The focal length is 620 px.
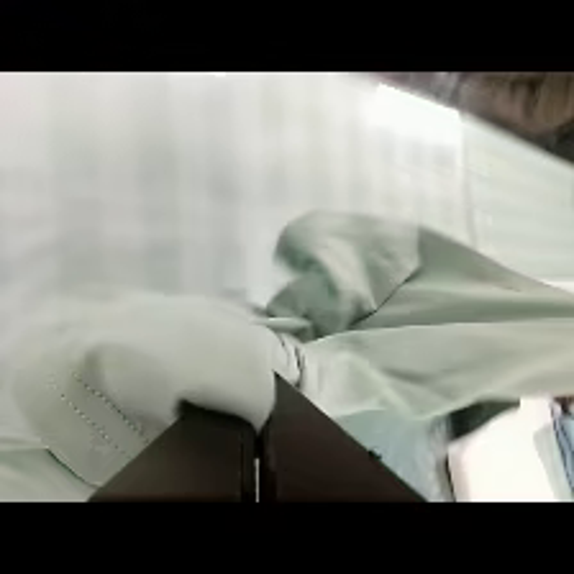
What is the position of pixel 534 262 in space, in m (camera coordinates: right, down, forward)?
(0.457, -0.059, 1.055)

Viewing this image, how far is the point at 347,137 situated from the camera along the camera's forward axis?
2.421ft

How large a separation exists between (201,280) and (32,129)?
0.19 meters

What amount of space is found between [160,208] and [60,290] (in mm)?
117

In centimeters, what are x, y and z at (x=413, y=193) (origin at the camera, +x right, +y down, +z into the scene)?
(19.9, -14.1, 83.7)

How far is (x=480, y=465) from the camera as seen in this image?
82.7 centimetres

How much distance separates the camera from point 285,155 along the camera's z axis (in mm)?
649

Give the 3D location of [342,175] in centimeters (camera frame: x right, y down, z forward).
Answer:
(8.8, -14.3, 72.5)

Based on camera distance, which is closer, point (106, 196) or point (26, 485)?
point (26, 485)

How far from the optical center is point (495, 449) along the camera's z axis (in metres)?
0.86

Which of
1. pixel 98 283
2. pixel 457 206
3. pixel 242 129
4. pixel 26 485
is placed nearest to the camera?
pixel 26 485

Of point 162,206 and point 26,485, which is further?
point 162,206

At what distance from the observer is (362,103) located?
775mm

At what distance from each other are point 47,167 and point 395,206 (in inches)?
18.99

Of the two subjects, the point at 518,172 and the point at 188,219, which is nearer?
the point at 188,219

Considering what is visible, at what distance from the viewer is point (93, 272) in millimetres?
470

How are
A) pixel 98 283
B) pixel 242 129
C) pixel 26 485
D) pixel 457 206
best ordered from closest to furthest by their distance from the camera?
1. pixel 26 485
2. pixel 98 283
3. pixel 242 129
4. pixel 457 206

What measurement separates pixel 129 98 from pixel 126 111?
1.2cm

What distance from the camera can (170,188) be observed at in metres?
0.53

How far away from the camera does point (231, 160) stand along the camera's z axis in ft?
1.93

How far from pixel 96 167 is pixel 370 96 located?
44.1cm

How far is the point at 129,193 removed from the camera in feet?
1.64
